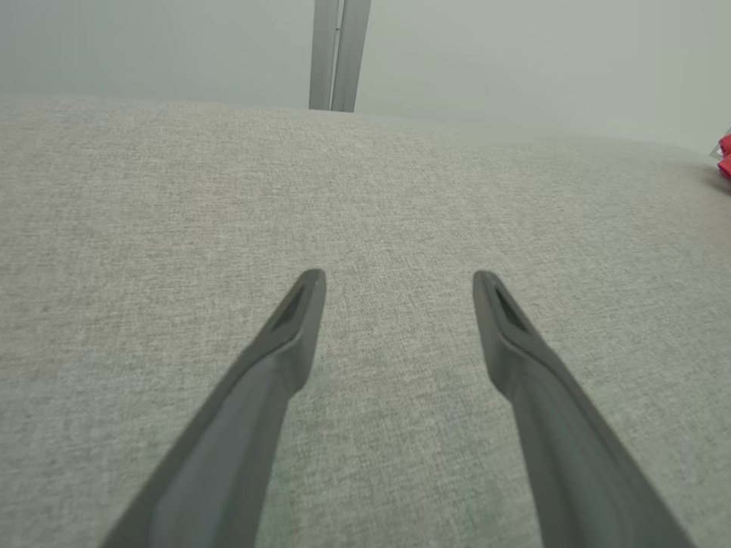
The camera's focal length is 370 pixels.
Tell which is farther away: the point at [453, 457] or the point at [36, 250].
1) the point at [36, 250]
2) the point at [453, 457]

1

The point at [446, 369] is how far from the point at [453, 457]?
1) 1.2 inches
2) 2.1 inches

1

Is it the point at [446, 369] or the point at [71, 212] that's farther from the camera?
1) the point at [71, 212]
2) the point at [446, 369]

1

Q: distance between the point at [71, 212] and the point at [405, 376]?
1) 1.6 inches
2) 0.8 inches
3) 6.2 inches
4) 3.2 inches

3

